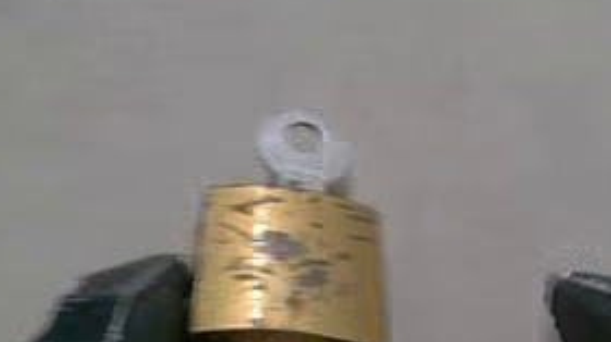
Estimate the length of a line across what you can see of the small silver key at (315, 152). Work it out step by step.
True span ≈ 1.5 cm
Edge pixels: (255, 144), (353, 157)
Span in the image = √((353 − 255)² + (157 − 144)²) = 99 px
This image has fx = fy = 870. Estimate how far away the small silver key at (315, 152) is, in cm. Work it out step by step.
Distance = focal length × true span ÷ span in the image = 870 × 1.5 ÷ 99 = 13.2 cm
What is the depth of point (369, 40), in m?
0.153
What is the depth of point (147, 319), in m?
0.090
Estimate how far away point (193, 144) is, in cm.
13.0
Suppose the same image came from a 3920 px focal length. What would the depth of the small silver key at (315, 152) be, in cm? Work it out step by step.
Distance = focal length × true span ÷ span in the image = 3920 × 1.5 ÷ 99 = 59.4 cm
